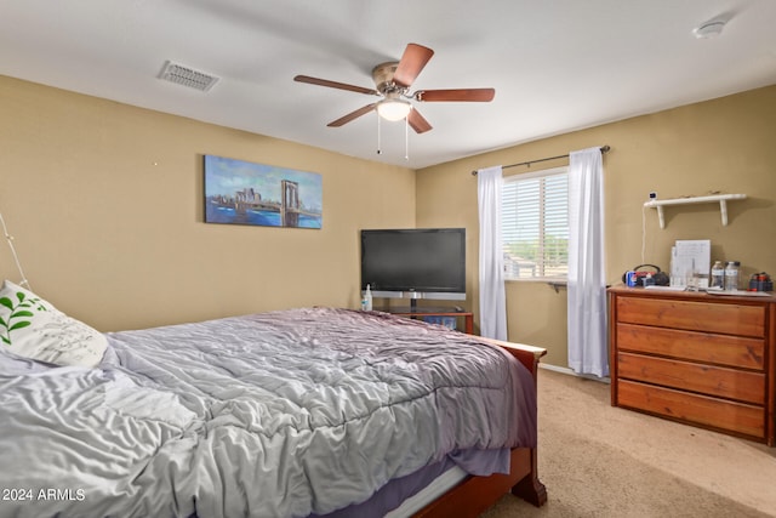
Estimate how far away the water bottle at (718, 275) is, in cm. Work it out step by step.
Endpoints: (718, 260), (716, 288)
Actual size: about 21.5 cm
Apparent size = sqrt((718 - 716)^2 + (288 - 260)^2) = 28 px
Focal length: about 360 px
Distance from the camera = focal length * actual size / apparent size = 360 * 21.5 / 28 = 276.4 cm
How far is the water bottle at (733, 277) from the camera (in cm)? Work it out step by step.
Endpoints: (733, 260), (730, 290)
Actual size: about 22.4 cm
Apparent size = sqrt((733 - 730)^2 + (290 - 260)^2) = 30 px
Distance from the camera = focal length * actual size / apparent size = 360 * 22.4 / 30 = 268.8 cm
